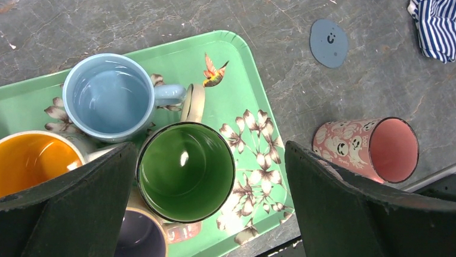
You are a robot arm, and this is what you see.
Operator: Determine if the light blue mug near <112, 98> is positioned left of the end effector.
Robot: yes
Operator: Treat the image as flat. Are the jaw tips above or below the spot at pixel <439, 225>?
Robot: above
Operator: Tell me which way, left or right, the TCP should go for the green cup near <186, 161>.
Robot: left
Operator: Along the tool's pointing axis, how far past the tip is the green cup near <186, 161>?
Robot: 10 centimetres
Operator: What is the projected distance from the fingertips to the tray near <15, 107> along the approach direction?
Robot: 13 centimetres
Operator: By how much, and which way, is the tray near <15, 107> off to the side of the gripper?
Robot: left by 24 centimetres
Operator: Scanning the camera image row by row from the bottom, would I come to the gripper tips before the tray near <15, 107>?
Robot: yes
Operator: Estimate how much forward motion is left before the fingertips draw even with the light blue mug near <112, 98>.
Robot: 16 centimetres
